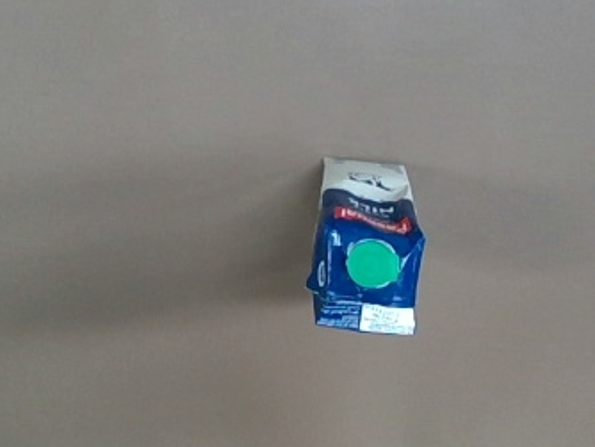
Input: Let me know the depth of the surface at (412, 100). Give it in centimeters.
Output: 62.5 centimeters
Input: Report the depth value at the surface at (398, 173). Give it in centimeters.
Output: 60.8 centimeters
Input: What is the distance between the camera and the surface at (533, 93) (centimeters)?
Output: 62.0 centimeters
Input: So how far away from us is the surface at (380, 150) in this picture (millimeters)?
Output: 638 millimeters
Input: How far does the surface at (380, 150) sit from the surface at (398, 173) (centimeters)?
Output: 4.0 centimeters
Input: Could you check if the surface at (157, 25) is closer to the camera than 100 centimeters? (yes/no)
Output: yes
